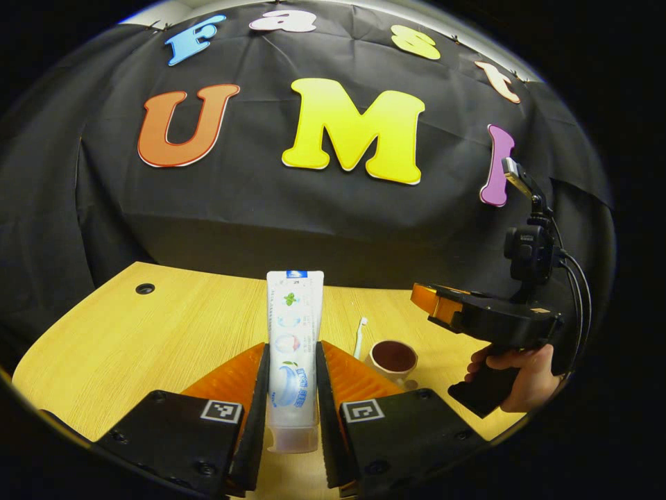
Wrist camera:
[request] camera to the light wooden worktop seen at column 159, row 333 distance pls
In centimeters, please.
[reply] 26.0 centimeters
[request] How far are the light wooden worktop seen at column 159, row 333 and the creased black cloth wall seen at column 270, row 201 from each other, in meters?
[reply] 0.389 meters
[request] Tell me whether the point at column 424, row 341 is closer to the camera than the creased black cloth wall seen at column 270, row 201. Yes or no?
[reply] yes
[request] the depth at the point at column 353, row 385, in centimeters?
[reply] 8.8 centimeters
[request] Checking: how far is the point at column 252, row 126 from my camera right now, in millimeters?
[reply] 421 millimeters
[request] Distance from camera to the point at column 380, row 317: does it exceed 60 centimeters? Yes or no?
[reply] no
